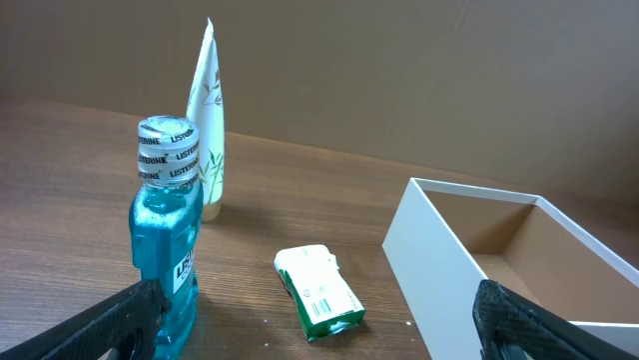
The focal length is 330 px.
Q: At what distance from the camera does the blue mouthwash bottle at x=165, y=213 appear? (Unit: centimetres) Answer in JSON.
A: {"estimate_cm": 17.5}
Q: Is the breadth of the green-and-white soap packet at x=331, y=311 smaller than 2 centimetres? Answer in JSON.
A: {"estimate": false}
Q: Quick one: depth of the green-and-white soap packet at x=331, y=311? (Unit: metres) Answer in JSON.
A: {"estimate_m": 0.273}
